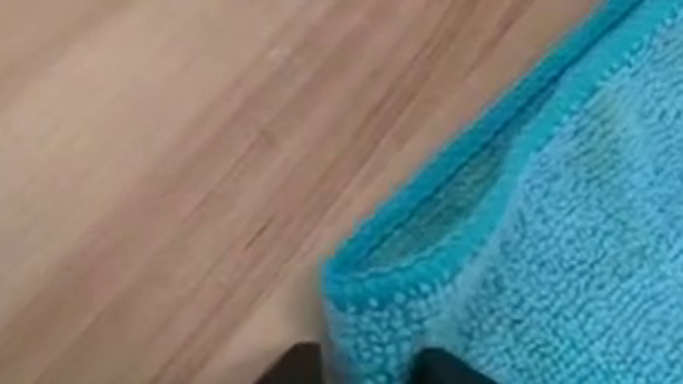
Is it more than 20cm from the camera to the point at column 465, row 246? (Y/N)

N

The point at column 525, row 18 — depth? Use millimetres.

It's roughly 138mm from the lens.

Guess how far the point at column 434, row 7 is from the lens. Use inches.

Somewhere near 5.1in.

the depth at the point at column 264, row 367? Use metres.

Estimated at 0.102m.

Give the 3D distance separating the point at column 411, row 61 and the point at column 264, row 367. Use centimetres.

Best guess: 5.7cm.

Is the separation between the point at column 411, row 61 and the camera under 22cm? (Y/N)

Y

